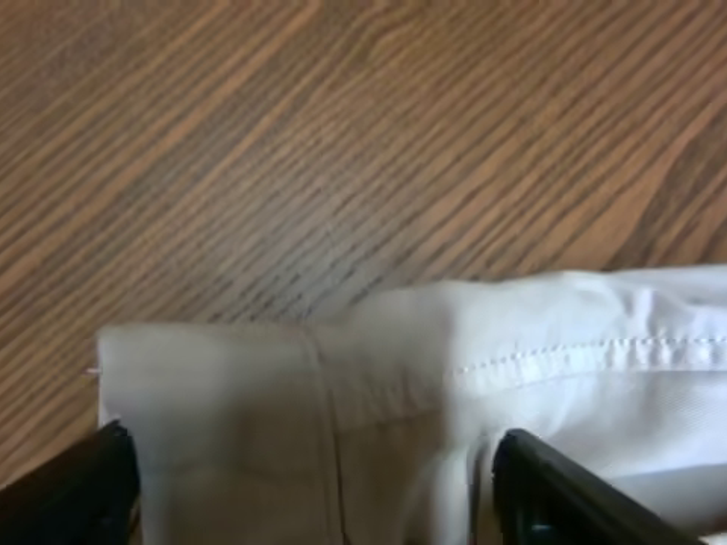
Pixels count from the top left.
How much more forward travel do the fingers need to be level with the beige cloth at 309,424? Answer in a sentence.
Along where the gripper points, the separation between its tips and the beige cloth at 309,424 is 1.3 centimetres.

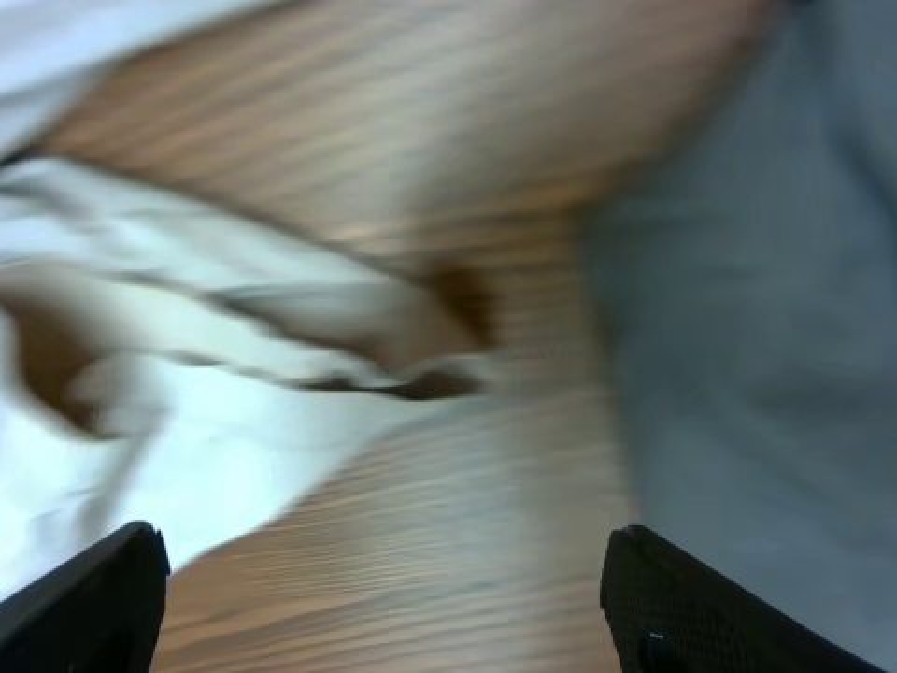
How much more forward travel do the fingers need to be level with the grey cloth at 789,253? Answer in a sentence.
Along where the gripper points, the separation between its tips and the grey cloth at 789,253 is 10.2 centimetres.

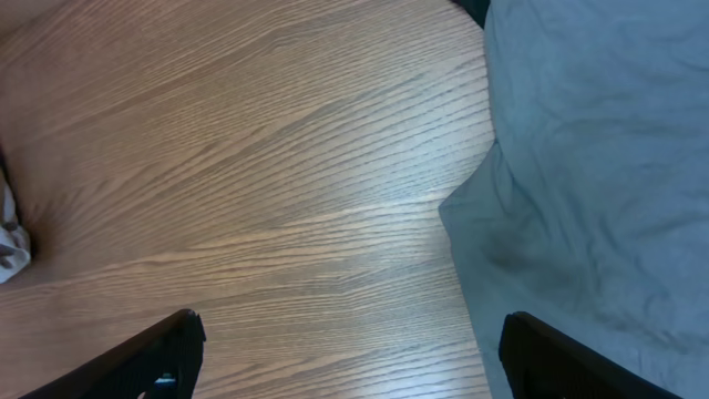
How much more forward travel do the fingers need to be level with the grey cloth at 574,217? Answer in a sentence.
Along where the gripper points, the separation between its tips and the grey cloth at 574,217 is 20.8 centimetres.

